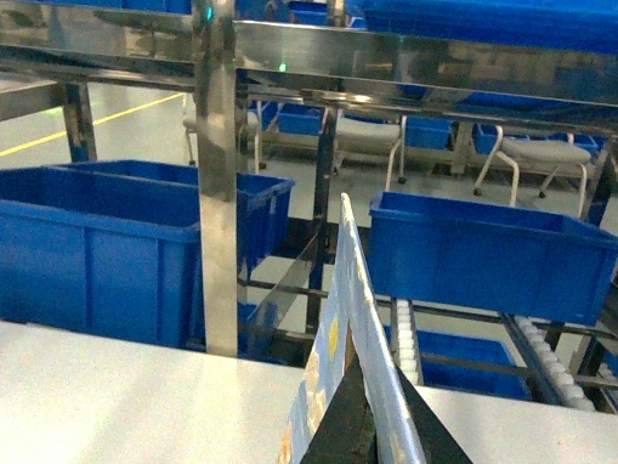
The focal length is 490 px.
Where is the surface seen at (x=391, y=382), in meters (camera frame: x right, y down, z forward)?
(0.014, 0.025, 0.080)

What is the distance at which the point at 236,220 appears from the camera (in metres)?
0.496

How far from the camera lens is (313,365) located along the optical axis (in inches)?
6.98

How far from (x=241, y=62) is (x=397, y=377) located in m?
0.400

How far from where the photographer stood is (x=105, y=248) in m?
0.627

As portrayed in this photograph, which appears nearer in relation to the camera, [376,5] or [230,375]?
[376,5]

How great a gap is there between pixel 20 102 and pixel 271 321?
83.3cm

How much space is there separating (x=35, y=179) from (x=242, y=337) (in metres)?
0.670

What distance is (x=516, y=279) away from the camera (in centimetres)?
91.2

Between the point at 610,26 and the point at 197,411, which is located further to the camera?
the point at 197,411

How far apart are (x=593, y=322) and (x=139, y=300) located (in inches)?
32.02

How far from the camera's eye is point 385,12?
39.5 centimetres

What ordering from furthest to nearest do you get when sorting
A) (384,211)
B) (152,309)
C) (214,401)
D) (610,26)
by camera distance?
(384,211)
(152,309)
(214,401)
(610,26)

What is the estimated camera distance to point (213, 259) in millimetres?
514

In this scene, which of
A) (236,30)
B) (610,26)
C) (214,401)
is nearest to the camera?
(610,26)

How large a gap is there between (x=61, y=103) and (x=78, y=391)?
1011 millimetres

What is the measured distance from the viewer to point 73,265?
0.642 meters

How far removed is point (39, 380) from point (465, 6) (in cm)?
53.5

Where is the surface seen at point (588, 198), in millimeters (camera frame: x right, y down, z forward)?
(652, -77, 1118)

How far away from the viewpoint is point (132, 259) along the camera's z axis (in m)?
0.623

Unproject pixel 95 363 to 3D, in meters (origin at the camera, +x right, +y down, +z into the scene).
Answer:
(-0.233, 0.145, 0.535)

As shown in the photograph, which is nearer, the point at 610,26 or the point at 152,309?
the point at 610,26

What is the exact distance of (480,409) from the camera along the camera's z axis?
0.499m
